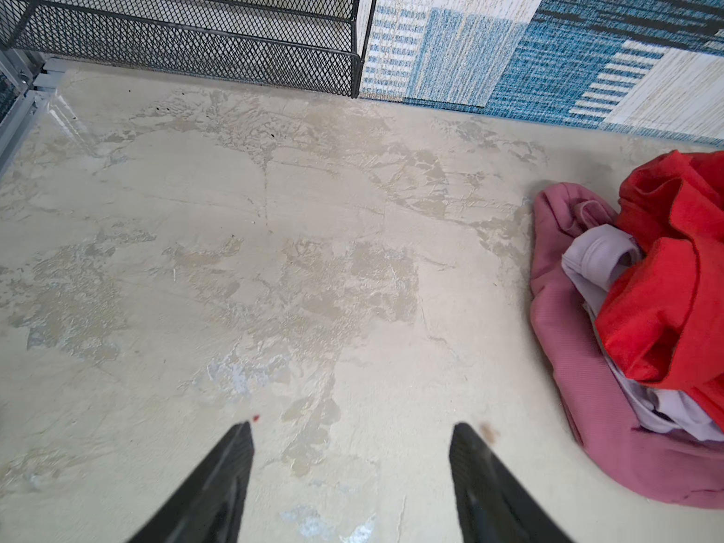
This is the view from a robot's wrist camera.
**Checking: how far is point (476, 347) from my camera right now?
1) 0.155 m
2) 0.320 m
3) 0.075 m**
2

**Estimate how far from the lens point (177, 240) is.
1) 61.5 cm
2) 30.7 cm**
2

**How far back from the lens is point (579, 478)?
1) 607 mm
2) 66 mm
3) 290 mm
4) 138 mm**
3

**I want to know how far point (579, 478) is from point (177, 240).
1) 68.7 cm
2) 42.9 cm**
2

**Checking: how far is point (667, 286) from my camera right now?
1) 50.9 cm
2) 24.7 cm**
2

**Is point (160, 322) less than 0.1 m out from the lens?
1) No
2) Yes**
1

